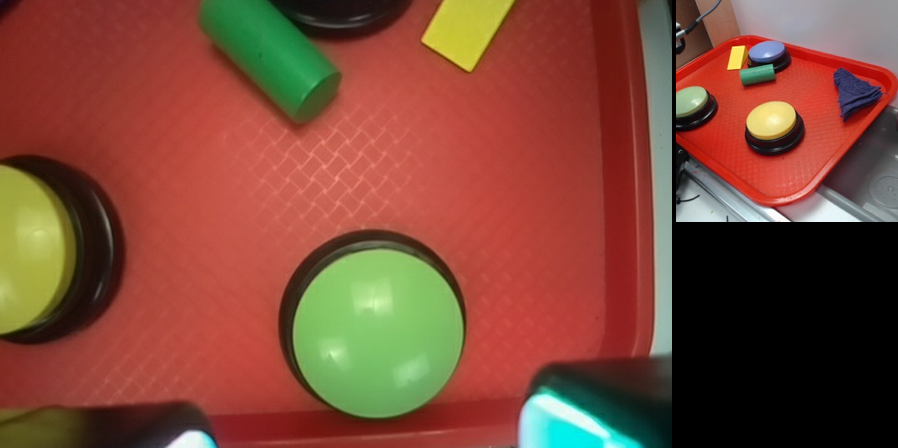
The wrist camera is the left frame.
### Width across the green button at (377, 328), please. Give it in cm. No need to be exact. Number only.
8

